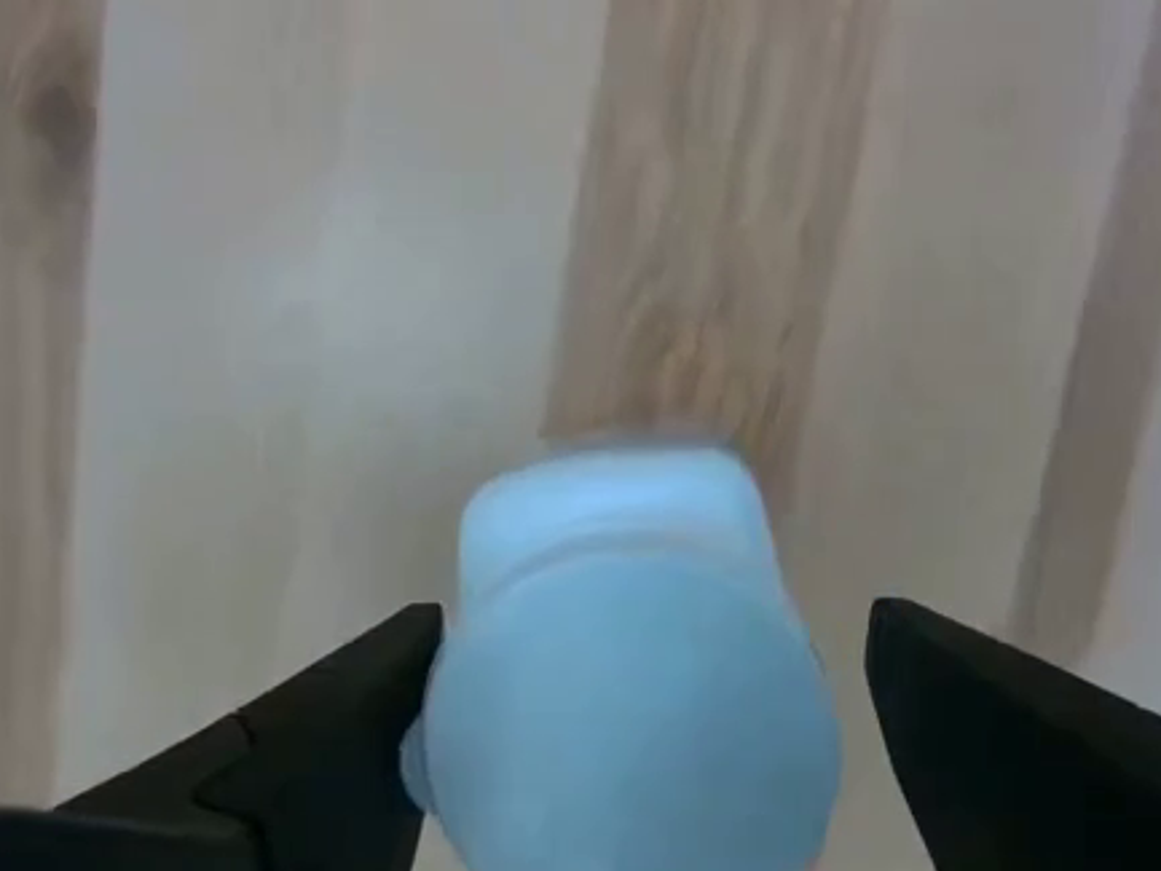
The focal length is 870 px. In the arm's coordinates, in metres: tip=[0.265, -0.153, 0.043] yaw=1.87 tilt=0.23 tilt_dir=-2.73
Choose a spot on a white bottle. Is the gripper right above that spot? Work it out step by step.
White bottle: pixel (636, 682)
Spot straight below the gripper: (656, 643)
Gap right in the picture ≈ -0.003 m
Gap up in the picture ≈ 0.006 m (measured in the arm's xy plane; from this camera angle, the point appears below the landing spot)
Picture right, in the arm's axes = (cos(yaw), sin(yaw)) = (cos(1.87), sin(1.87)) = (-0.295, 0.956)
Picture up, in the arm's axes = (-sin(yaw), cos(yaw)) = (-0.956, -0.295)
Move = gap right × picture right + gap up × picture up = -0.003 × (-0.295, 0.956) + 0.006 × (-0.956, -0.295) = (-0.005, -0.005) m
New position = tip + move = (0.265, -0.153) + (-0.005, -0.005) = (0.260, -0.158) m
Distance to move = √((-0.005)² + (-0.005)²) = 0.007 m
Lined up (within 0.02 m)? 0.007 < 0.02, so yes
